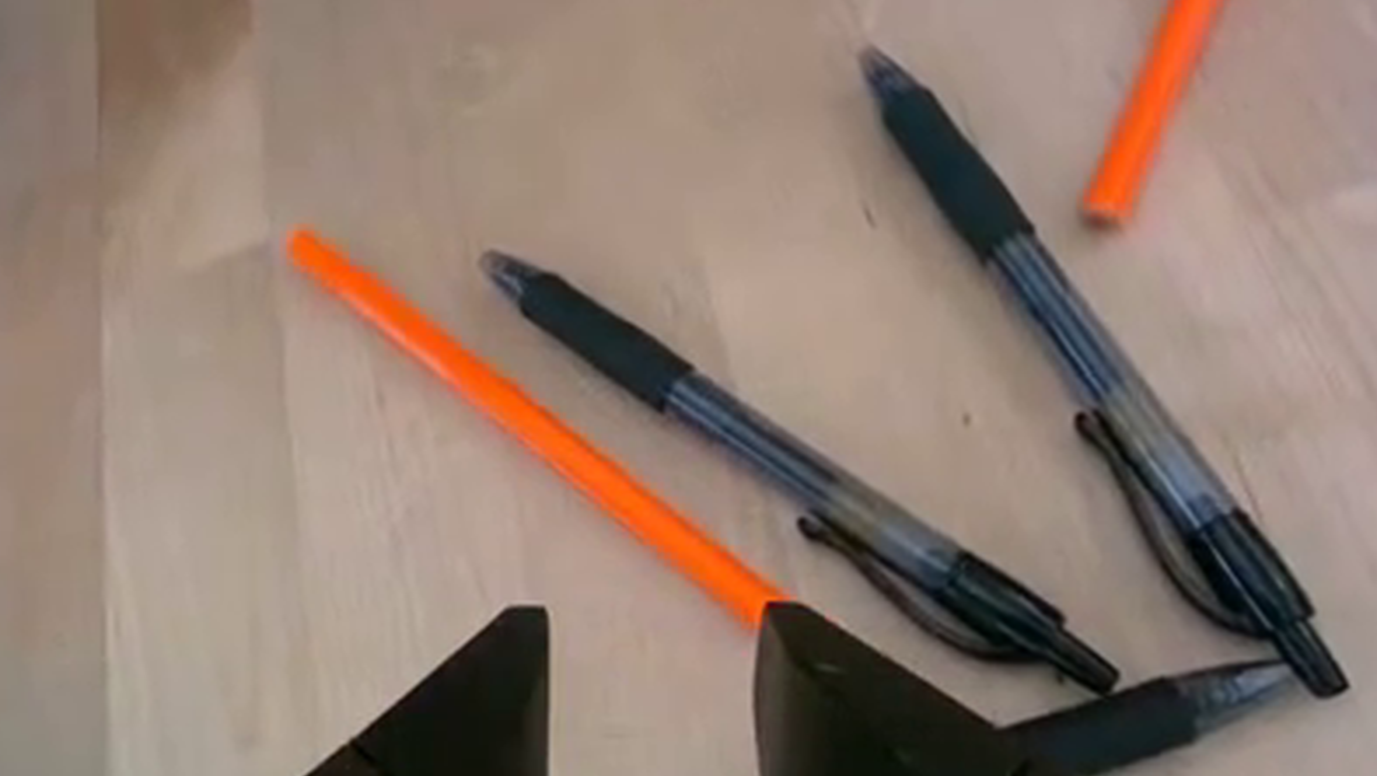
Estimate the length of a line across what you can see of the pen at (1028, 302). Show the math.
Real size ≈ 13.6 cm
Opposite edges: (867, 85), (1320, 694)
Apparent size = √((1320 − 867)² + (694 − 85)²) = 759 px
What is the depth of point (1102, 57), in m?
0.220
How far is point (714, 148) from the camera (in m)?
0.240
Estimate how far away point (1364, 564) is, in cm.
17.4
